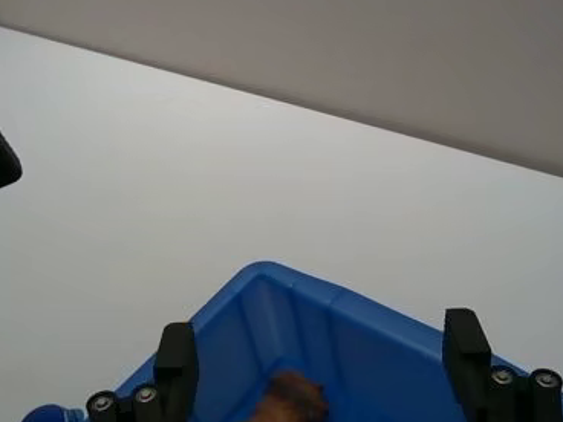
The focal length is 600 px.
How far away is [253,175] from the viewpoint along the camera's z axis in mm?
502

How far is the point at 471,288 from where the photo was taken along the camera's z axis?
0.374 meters

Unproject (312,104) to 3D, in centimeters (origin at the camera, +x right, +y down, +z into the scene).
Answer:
(3.0, -10.1, 57.0)

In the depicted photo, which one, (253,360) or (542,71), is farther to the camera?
(542,71)

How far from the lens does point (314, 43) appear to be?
20.72 inches

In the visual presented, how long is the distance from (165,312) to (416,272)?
0.167 m

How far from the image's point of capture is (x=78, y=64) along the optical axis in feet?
2.346

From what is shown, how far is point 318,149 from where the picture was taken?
0.512 meters

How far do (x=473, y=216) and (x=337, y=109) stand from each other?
0.184 m

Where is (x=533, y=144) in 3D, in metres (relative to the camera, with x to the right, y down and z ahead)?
(0.189, -0.050, 0.445)

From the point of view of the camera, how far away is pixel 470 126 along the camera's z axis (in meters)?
0.470

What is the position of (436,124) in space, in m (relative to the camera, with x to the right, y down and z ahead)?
(0.128, -0.072, 0.491)

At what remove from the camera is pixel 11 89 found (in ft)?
2.288

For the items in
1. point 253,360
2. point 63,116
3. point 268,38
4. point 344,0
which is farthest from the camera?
point 63,116

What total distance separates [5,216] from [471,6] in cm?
40.8

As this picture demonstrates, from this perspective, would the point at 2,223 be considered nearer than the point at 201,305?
No

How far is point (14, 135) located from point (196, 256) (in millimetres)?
293

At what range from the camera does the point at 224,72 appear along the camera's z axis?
62.1 centimetres

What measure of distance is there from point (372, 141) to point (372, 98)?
0.041 m

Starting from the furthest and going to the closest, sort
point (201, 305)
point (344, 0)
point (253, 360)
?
1. point (344, 0)
2. point (201, 305)
3. point (253, 360)

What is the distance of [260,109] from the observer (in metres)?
0.577

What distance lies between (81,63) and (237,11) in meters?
0.251

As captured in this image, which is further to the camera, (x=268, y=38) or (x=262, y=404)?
(x=268, y=38)
